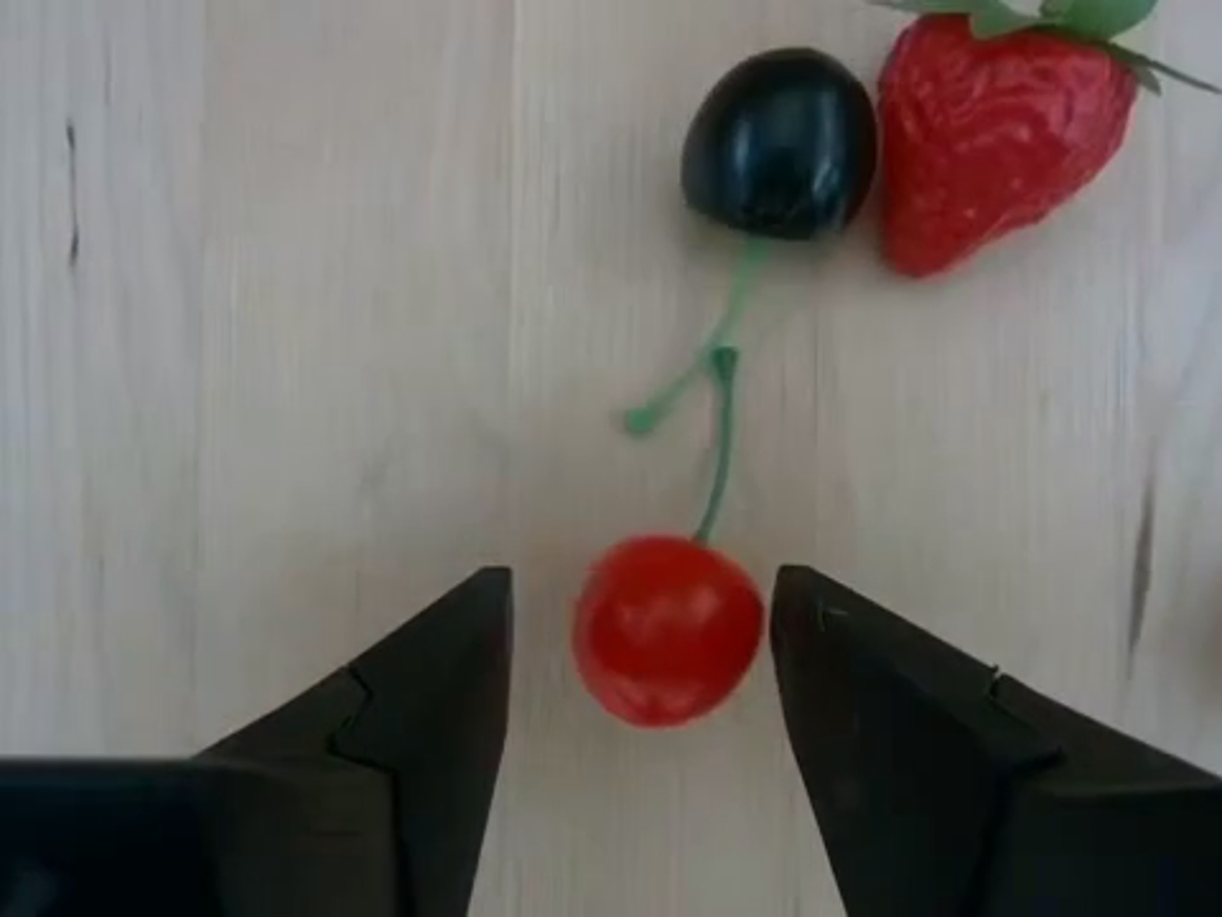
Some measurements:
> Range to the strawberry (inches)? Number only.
4.0
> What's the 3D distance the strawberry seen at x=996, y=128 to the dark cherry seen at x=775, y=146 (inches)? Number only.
1.1
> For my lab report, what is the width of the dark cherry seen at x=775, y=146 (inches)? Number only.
1.0
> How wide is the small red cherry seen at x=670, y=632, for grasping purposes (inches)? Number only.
0.9
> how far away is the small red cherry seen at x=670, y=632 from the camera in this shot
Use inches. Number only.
4.1
